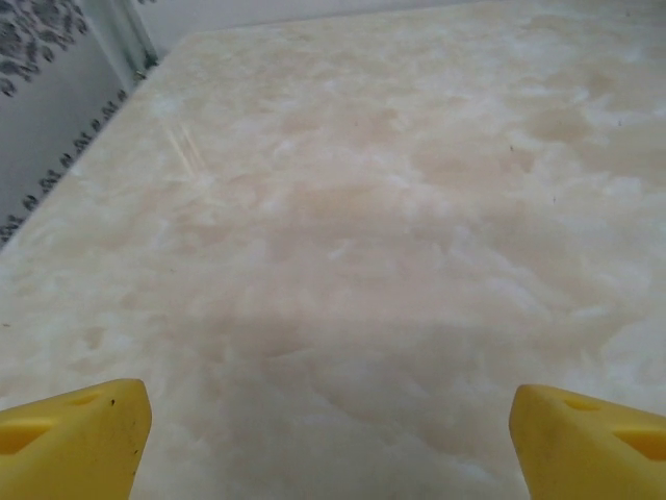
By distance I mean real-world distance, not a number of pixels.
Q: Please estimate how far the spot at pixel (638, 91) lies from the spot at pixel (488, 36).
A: About 0.127 meters, straight-line.
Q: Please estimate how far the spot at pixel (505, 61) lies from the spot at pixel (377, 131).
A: About 0.123 meters, straight-line.
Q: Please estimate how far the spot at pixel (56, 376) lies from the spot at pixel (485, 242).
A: About 0.222 meters, straight-line.
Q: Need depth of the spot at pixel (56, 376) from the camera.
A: 0.198 meters or so.
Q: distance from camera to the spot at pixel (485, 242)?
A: About 0.207 meters from the camera.
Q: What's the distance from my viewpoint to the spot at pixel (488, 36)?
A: Roughly 0.339 meters from the viewpoint.
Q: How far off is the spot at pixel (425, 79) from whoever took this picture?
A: 0.313 meters or so.
